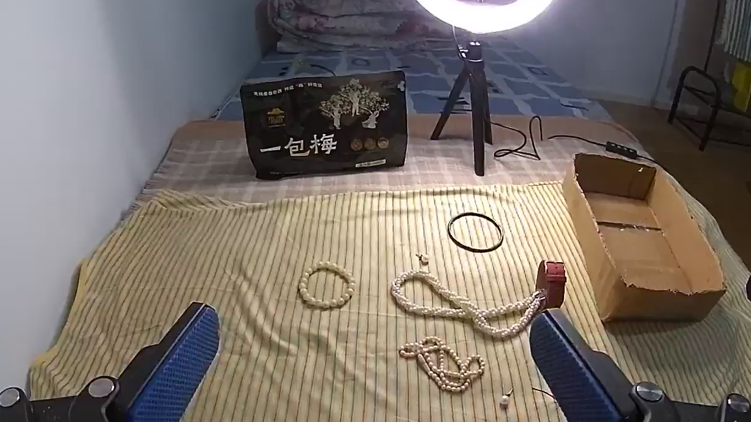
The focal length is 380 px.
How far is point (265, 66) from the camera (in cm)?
113.3
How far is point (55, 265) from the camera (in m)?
0.330
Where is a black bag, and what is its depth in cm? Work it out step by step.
Position in the image: (303, 125)
Opposite edges: (245, 132), (407, 116)
Apparent span = √((407 − 245)² + (132 − 116)²) = 163 px
Actual span ≈ 23.8 cm
Depth = focal length × actual span / apparent span = 380 × 23.8 / 163 = 55.5 cm
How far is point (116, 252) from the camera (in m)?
0.411
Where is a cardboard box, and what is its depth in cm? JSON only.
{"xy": [650, 261], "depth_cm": 39.4}
